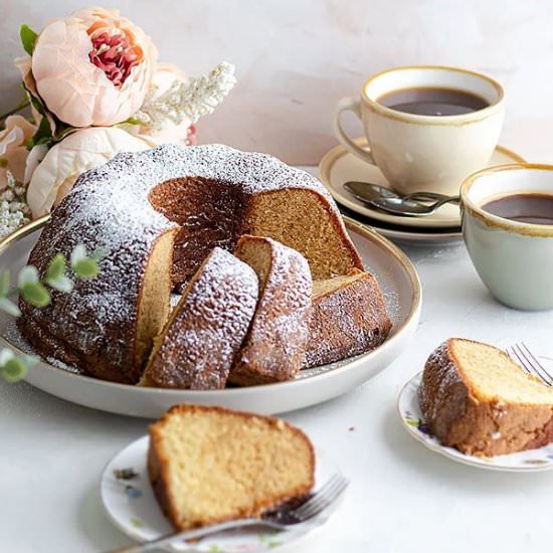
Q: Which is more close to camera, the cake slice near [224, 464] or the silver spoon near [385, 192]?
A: The cake slice is closer.
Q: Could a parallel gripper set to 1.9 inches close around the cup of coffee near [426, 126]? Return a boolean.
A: false
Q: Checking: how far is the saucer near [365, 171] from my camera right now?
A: 47.8 inches or so.
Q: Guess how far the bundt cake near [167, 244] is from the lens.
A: Depth: 38.7 inches.
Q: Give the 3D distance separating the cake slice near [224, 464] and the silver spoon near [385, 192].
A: Best guess: 14.9 inches.
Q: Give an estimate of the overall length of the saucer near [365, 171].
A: Somewhere around 6.1 inches.
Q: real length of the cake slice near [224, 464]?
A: Roughly 3.5 inches at its longest.
